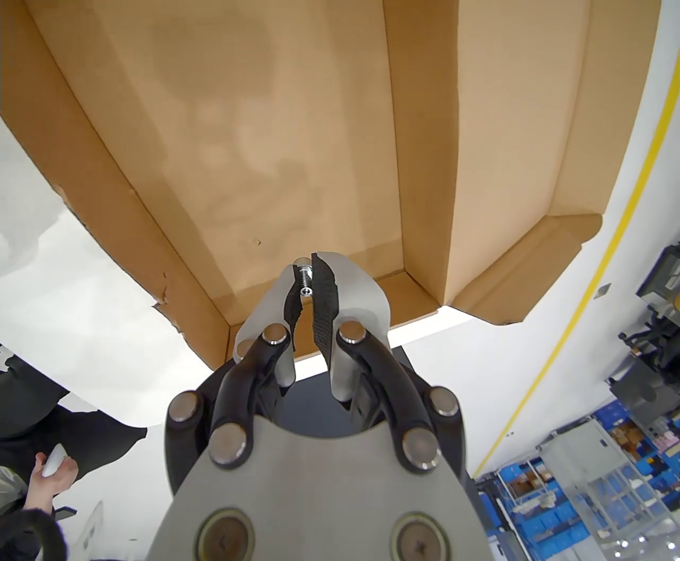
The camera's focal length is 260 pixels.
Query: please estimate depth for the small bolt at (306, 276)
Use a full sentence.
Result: From the viewpoint of this photo, the small bolt at (306, 276) is 12.5 cm away.
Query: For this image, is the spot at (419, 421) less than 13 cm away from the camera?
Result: Yes
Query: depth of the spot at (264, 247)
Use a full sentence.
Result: The distance between the lens and the spot at (264, 247) is 23.3 cm.
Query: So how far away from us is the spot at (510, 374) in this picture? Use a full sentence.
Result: The distance from the camera to the spot at (510, 374) is 218.9 cm.
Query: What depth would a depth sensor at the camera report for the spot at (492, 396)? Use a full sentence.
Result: The spot at (492, 396) appears at a camera distance of 239.8 cm.
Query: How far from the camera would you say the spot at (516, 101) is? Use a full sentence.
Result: The estimated depth of the spot at (516, 101) from the camera is 16.4 cm.
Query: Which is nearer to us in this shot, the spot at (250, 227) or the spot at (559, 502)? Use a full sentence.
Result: Between the spot at (250, 227) and the spot at (559, 502), the one that comes first in depth is the spot at (250, 227).
